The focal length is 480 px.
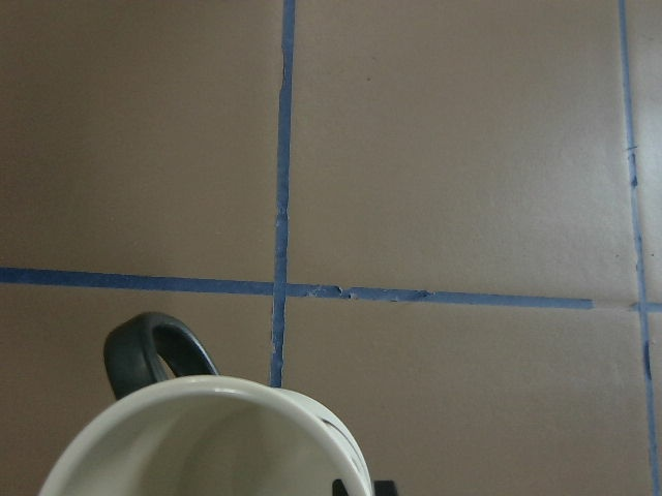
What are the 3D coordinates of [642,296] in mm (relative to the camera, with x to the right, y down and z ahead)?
(303, 45, 466)

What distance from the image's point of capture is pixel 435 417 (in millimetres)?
384

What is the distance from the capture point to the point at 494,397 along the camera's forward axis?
0.40 m

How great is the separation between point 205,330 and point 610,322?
368 mm

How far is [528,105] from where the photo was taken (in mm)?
454

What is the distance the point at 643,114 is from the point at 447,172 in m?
0.25

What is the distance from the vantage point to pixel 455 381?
39.4 centimetres

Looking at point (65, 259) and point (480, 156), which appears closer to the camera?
point (65, 259)

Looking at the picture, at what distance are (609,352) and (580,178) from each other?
0.547 ft

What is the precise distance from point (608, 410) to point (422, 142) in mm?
297

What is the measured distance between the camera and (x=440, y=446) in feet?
1.25

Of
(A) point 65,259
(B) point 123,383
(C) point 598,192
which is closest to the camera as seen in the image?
(B) point 123,383

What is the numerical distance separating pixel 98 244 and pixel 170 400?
0.22 meters

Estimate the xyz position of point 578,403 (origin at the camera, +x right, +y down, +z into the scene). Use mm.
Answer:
(221, 137, 427)

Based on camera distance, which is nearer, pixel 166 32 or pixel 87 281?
pixel 87 281

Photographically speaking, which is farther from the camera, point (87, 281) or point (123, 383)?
point (87, 281)

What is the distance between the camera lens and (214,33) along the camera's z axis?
371 mm

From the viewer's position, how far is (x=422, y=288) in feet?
1.30

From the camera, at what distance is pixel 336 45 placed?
401mm

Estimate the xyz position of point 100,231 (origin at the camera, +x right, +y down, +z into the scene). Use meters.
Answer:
(-0.157, -0.012, 0.328)

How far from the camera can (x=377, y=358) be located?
376mm

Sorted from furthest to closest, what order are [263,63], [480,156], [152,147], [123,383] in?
[480,156] → [263,63] → [152,147] → [123,383]

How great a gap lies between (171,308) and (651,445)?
44.7 centimetres
